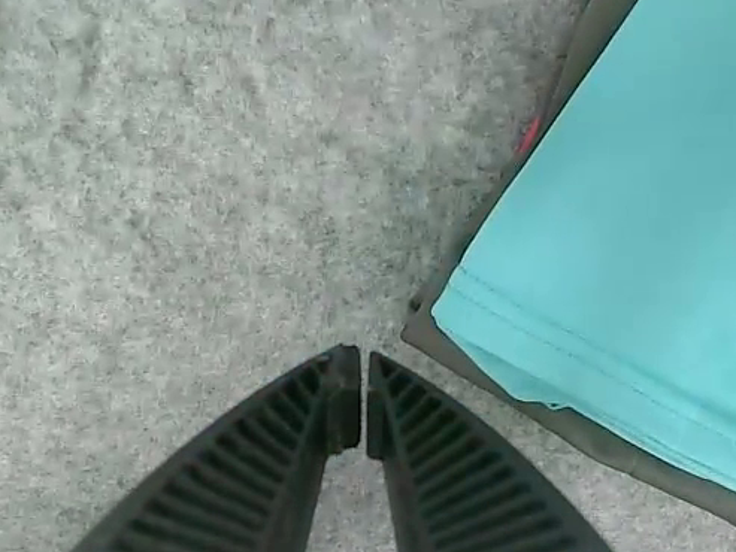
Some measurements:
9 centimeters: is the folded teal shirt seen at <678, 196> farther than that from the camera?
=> Yes.
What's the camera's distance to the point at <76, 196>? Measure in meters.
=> 0.251 meters.
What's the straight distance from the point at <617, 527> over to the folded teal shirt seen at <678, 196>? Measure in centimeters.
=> 16.3 centimeters.
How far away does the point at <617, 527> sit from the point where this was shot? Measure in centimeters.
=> 29.5 centimeters.
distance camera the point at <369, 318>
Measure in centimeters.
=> 26.6 centimeters.
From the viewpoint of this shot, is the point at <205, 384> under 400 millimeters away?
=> Yes.
